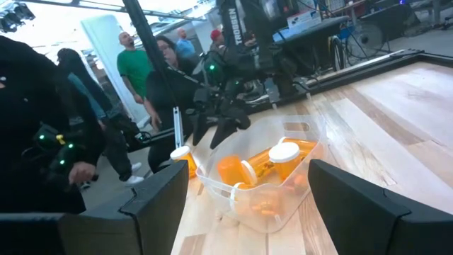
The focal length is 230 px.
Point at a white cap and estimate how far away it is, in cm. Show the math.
Position in the image: (181, 151)
Edge pixels: (170, 157), (188, 147)
Size in the image = sqrt((188 - 170)^2 + (157 - 147)^2) = 21 px
Real size: about 4.4 cm
Depth = focal length * real size / size in the image = 230 * 4.4 / 21 = 48.2 cm
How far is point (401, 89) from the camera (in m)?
0.524
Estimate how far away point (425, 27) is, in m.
3.473
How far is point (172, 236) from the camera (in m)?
0.085
